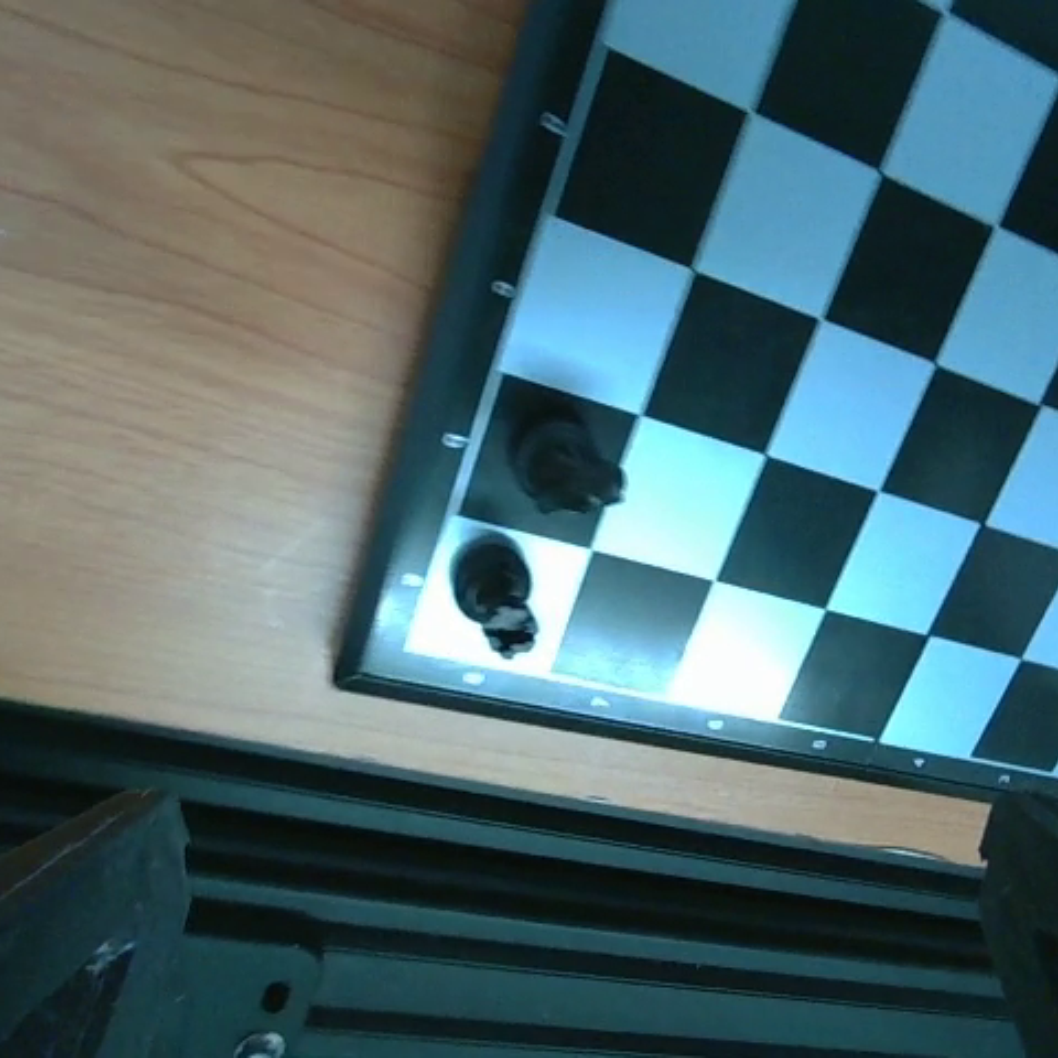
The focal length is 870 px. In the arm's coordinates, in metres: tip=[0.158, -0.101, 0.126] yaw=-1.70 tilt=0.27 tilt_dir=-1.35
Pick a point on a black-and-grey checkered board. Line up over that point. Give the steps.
Black-and-grey checkered board: at (907, 287)
Where the gripper would land: (469, 548)
Error right in the image ≈ 0.098 m
Error up in the image ≈ 0.052 m
Image right, in the arm's axes = (cos(yaw), sin(yaw)) = (cos(-1.70), sin(-1.70)) = (-0.129, -0.992)
Image up, in the arm's axes = (-sin(yaw), cos(yaw)) = (0.992, -0.129)
Move = error right × image right + error up × image up = 0.098 × (-0.129, -0.992) + 0.052 × (0.992, -0.129) = (0.039, -0.104) m
Goal = tip + move = (0.158, -0.101) + (0.039, -0.104) = (0.197, -0.205) m
Length of the move = √(0.039² + (-0.104)²) = 0.111 m
Already lined up (within 0.02 m)? 0.111 ≥ 0.02, so no
